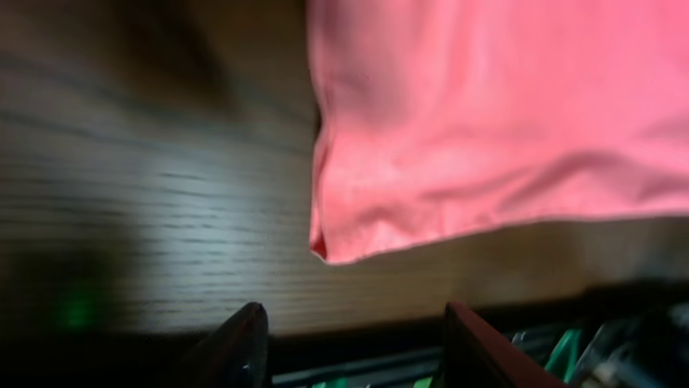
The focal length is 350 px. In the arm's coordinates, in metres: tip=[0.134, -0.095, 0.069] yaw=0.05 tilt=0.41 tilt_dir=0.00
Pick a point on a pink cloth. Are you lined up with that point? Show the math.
Pink cloth: at (506, 102)
Going straight down, the gripper lands at: (274, 191)
Gap right in the image: about 0.127 m
Gap up in the image: about 0.033 m
Image right, in the arm's axes = (cos(yaw), sin(yaw)) = (cos(0.05), sin(0.05)) = (0.999, 0.050)
Image up, in the arm's axes = (-sin(yaw), cos(yaw)) = (-0.050, 0.999)
Move = gap right * image right + gap up * image up = 0.127 * (0.999, 0.050) + 0.033 * (-0.050, 0.999) = (0.125, 0.039) m
Goal = tip + move = (0.134, -0.095) + (0.125, 0.039) = (0.259, -0.056) m
Length of the move = sqrt(0.125^2 + 0.039^2) = 0.131 m
Lined up (within 0.02 m)? 0.131 >= 0.02, so no
